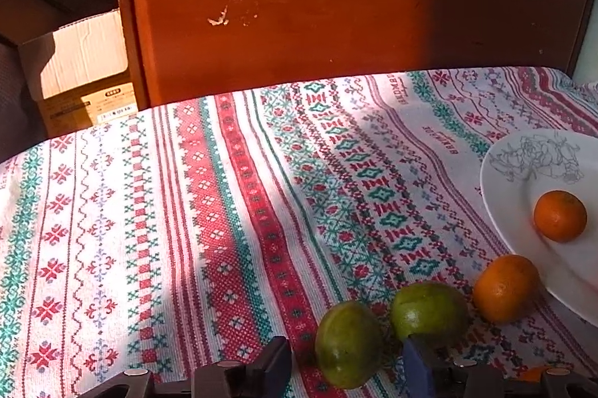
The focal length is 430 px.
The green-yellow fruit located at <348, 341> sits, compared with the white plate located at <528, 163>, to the left in the photo.
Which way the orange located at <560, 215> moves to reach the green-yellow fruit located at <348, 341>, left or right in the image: left.
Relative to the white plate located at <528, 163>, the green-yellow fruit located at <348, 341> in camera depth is closer.
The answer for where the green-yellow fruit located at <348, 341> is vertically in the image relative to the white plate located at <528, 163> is down.
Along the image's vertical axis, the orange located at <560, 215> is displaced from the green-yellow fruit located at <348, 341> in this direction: up.
